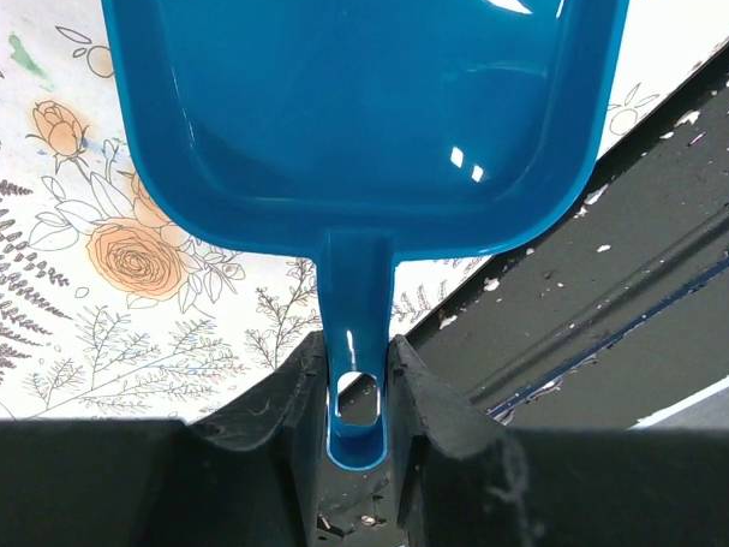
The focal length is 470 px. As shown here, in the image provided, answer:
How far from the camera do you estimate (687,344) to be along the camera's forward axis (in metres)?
0.20

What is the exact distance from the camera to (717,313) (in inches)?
7.41

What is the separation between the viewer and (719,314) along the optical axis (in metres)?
0.19

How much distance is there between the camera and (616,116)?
0.15m

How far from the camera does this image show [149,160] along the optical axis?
0.390 feet

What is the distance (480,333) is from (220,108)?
0.457 ft

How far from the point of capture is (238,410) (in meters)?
0.08

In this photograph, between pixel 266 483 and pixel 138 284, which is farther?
pixel 138 284

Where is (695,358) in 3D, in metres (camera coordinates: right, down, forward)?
(0.146, 0.038, 0.205)

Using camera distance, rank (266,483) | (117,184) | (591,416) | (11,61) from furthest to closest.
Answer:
1. (591,416)
2. (117,184)
3. (11,61)
4. (266,483)

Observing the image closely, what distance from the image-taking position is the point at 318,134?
135 millimetres

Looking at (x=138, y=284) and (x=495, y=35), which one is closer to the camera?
(x=495, y=35)

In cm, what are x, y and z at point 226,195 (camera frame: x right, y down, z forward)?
(-4.1, -2.3, 13.9)

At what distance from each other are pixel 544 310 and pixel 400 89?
11.4 centimetres

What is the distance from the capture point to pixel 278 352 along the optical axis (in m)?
0.22

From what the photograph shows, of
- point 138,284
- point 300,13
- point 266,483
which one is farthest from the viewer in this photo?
point 138,284

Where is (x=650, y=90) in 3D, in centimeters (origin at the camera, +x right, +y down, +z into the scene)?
(8.7, -5.6, 14.2)

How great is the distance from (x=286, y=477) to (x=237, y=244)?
0.245 ft

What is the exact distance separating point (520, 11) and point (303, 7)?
5.8 cm

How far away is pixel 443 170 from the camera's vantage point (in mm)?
138

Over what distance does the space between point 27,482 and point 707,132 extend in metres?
0.18

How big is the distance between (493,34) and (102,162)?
138 mm

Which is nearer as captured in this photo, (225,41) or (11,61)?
(225,41)
